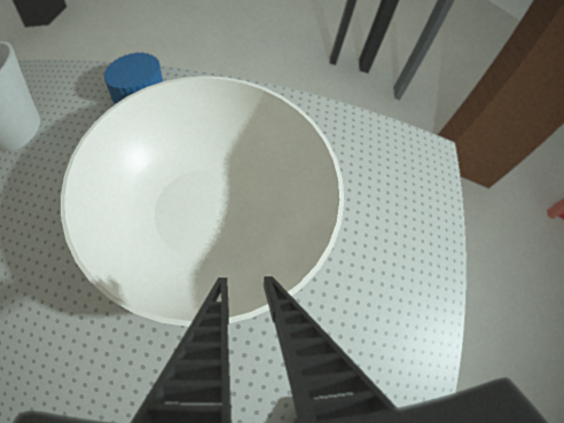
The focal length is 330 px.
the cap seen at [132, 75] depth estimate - 259 mm
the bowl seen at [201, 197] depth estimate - 244 mm
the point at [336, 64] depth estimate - 1778 mm
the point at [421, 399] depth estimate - 210 mm
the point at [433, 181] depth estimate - 300 mm
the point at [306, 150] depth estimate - 233 mm
